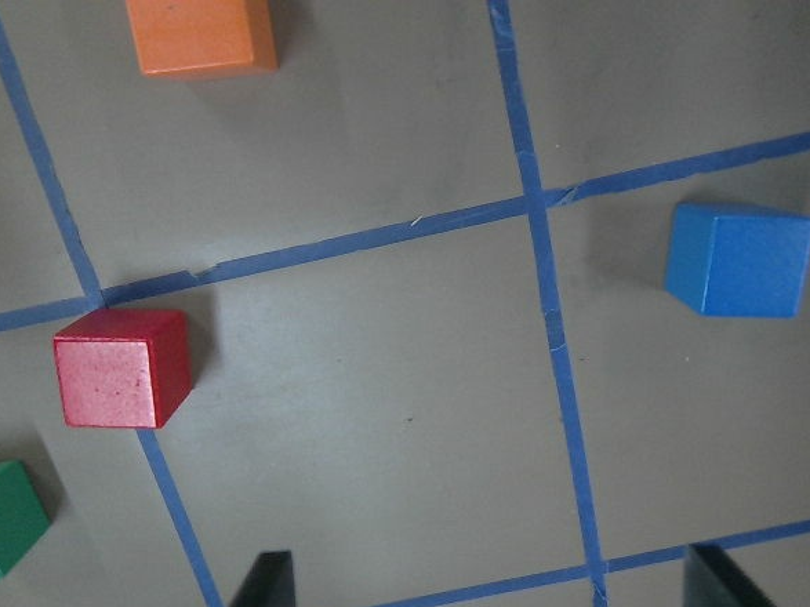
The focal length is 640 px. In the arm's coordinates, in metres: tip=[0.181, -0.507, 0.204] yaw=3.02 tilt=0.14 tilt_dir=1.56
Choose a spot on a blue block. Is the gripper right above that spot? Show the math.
Blue block: at (740, 255)
Going straight down, the gripper lands at: (452, 343)
Offset right in the picture: about 0.134 m
Offset up in the picture: about 0.053 m
Picture right, in the arm's axes = (cos(yaw), sin(yaw)) = (cos(3.02), sin(3.02)) = (-0.993, 0.121)
Picture up, in the arm's axes = (-sin(yaw), cos(yaw)) = (-0.121, -0.993)
Move = offset right * picture right + offset up * picture up = 0.134 * (-0.993, 0.121) + 0.053 * (-0.121, -0.993) = (-0.139, -0.036) m
Target = tip + move = (0.181, -0.507) + (-0.139, -0.036) = (0.042, -0.543) m
Distance to move = sqrt((-0.139)^2 + (-0.036)^2) = 0.144 m
Lined up (within 0.02 m)? 0.144 >= 0.02, so no
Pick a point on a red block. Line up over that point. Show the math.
Red block: at (120, 359)
Going straight down, the gripper lands at: (452, 343)
Offset right in the picture: about -0.162 m
Offset up in the picture: about 0.010 m, ignoring height (the point only appears below the landing spot because of the viewpoint)
Picture right, in the arm's axes = (cos(yaw), sin(yaw)) = (cos(3.02), sin(3.02)) = (-0.993, 0.121)
Picture up, in the arm's axes = (-sin(yaw), cos(yaw)) = (-0.121, -0.993)
Move = offset right * picture right + offset up * picture up = -0.162 * (-0.993, 0.121) + 0.010 * (-0.121, -0.993) = (0.160, -0.030) m
Target = tip + move = (0.181, -0.507) + (0.160, -0.030) = (0.341, -0.537) m
Distance to move = sqrt(0.160^2 + (-0.030)^2) = 0.163 m
Lined up before moving (within 0.02 m)? 0.163 >= 0.02, so no
